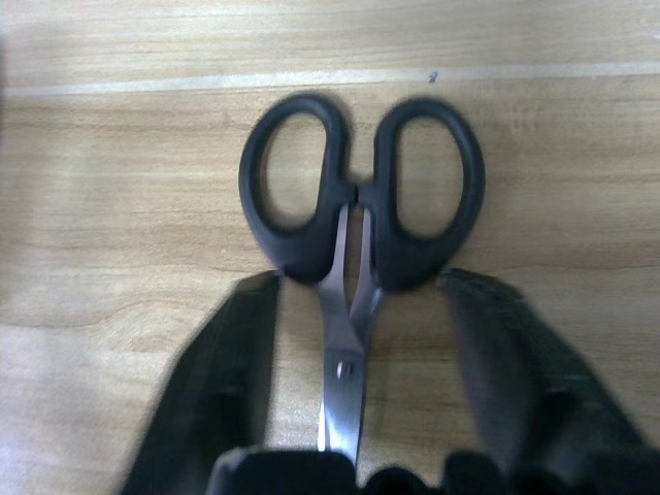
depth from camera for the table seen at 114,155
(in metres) 0.14 m.
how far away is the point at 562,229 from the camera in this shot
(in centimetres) 11 cm.
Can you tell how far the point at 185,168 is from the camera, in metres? 0.13 m.
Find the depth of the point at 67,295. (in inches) 5 in.
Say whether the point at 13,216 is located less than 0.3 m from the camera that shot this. Yes.
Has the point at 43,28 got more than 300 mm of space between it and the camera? No.
